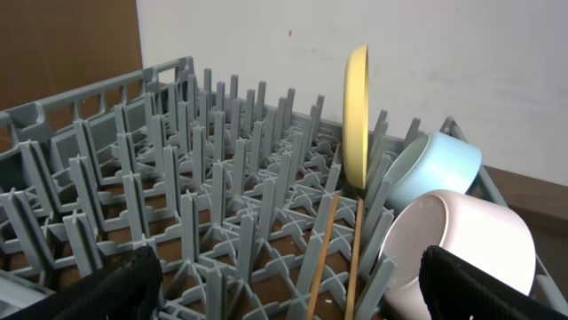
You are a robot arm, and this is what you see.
(1) Camera distance of pixel (326, 196)?
1: 10 inches
2: 14 inches
Solution: 1
(2) How far back from the lens is pixel (96, 127)?
1: 10 inches
2: 15 inches
Solution: 2
(3) which one closer to camera, pixel (90, 304) or pixel (399, 189)?
1: pixel (399, 189)
2: pixel (90, 304)
Solution: 2
(4) For the log: distance between pixel (398, 64) and pixel (69, 214)?
1: 10 inches
2: 21 inches
Solution: 2
(5) Less than 10 inches from the camera: is that where pixel (398, 64) is?
1: Yes
2: No
Solution: 2
(6) What's the camera's distance to pixel (262, 294)?
1: 10 inches
2: 5 inches
3: 7 inches
4: 14 inches
Solution: 1
(7) Compute the depth of pixel (69, 214) in camera coordinates.
1: 12 inches
2: 22 inches
3: 7 inches
4: 4 inches
Solution: 1
